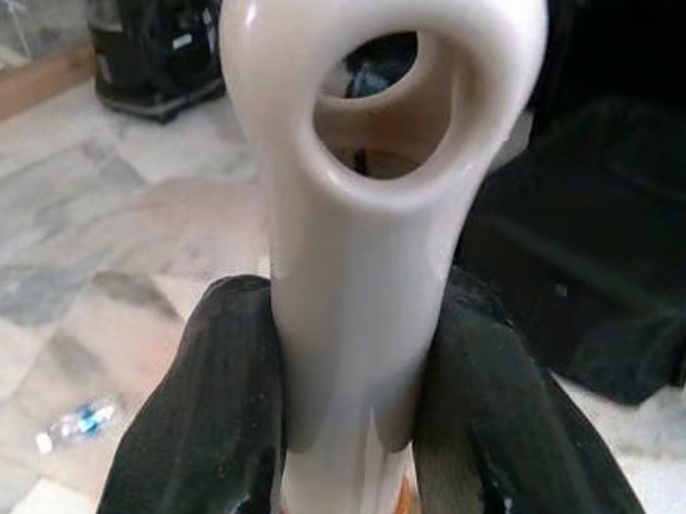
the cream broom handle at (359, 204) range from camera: 6.2 centimeters
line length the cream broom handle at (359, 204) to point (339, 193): 0.2 centimeters
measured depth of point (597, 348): 96.6 centimeters
